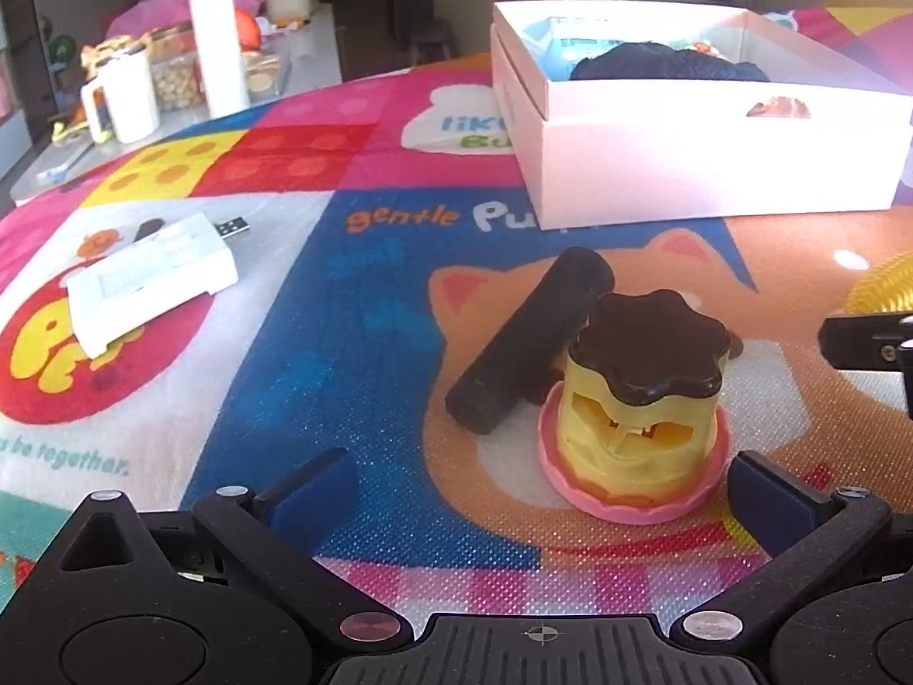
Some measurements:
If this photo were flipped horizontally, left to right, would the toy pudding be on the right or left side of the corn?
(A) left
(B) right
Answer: (B)
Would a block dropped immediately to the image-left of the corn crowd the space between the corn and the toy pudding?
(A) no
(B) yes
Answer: (B)
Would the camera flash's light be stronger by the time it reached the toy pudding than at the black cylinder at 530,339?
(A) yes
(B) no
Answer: (A)
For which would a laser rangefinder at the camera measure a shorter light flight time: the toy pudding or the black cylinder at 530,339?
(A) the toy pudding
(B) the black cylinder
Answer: (A)
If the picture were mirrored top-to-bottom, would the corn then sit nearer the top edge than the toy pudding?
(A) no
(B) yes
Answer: (A)
